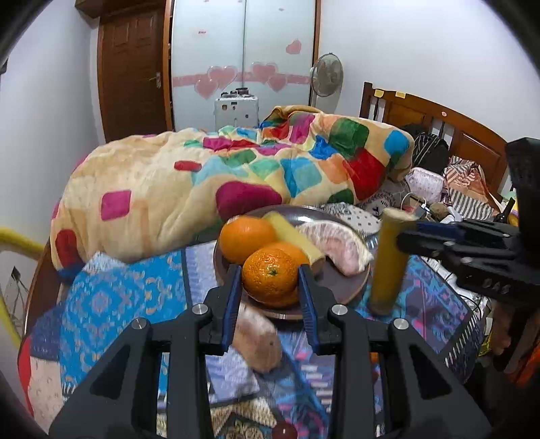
Find the distance between the spot at [322, 217] and the camera. Report lengths in metres. Tell me briefly.
Estimated at 0.314m.

What distance separates the spot at [186, 127] from the spot at [223, 147]? Report lengths in metres. Tell me briefly.
roughly 1.217m

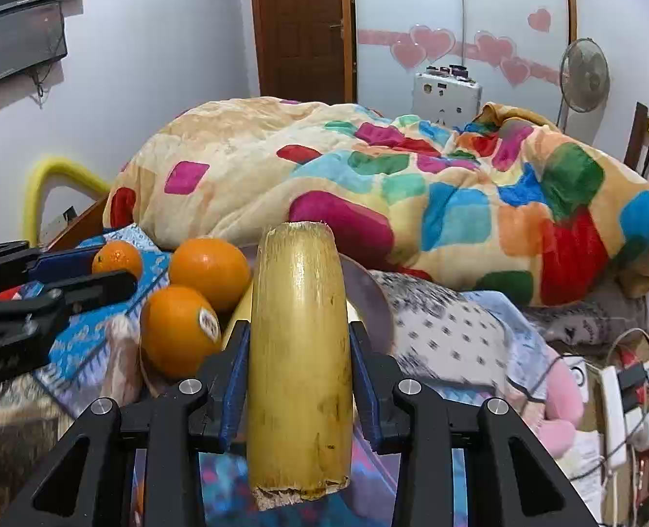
Find the distance between the spot at [230, 114] and the camera. Report lengths in metres. Tell me briefly.
Estimated at 0.690m.

What distance separates the spot at [333, 250] from the spot at [230, 114]? Report lengths in metres. Tell me briefly.
roughly 0.725m

